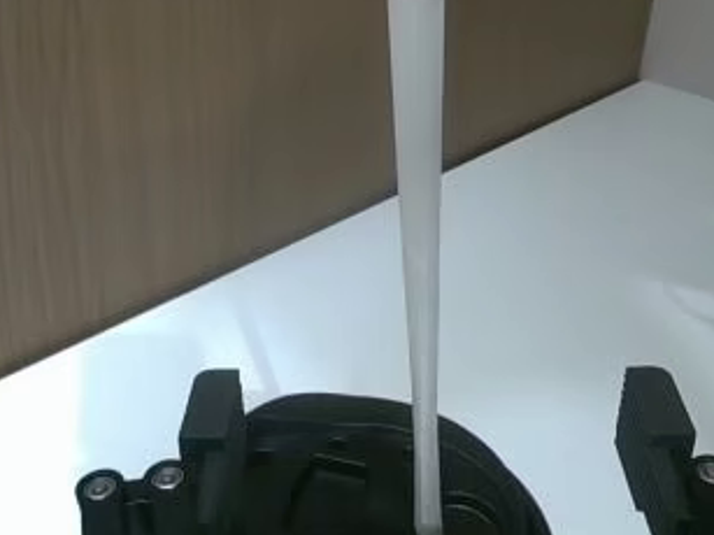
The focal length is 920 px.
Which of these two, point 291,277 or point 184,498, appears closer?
point 184,498

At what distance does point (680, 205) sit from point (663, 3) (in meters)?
0.260

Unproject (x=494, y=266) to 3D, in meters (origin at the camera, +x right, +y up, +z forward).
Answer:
(0.077, 0.001, 0.512)

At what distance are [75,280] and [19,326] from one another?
3.1cm

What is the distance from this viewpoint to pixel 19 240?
0.389m

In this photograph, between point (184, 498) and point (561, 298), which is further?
point (561, 298)

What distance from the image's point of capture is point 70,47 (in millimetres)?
369

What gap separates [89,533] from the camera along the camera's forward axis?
157 millimetres

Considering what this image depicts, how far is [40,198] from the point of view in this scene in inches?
15.30

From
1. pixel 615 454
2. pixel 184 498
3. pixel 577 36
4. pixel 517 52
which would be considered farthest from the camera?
pixel 577 36

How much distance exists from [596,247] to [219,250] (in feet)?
0.723

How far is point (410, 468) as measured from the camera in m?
0.214

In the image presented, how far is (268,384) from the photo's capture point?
0.412 metres

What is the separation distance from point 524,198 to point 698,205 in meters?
0.119

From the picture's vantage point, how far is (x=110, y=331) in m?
0.440

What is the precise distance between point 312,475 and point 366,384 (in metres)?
0.203

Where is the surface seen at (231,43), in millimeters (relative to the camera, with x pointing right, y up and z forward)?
(-59, 107, 432)

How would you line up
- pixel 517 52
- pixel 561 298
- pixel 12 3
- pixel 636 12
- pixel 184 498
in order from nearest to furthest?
pixel 184 498
pixel 12 3
pixel 561 298
pixel 517 52
pixel 636 12

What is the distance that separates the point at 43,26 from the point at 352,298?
0.201 meters

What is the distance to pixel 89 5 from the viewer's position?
1.205 ft

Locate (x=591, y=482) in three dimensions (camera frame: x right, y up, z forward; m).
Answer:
(0.094, -0.086, 0.368)

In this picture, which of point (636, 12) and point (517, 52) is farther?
point (636, 12)

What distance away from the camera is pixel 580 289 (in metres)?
0.498
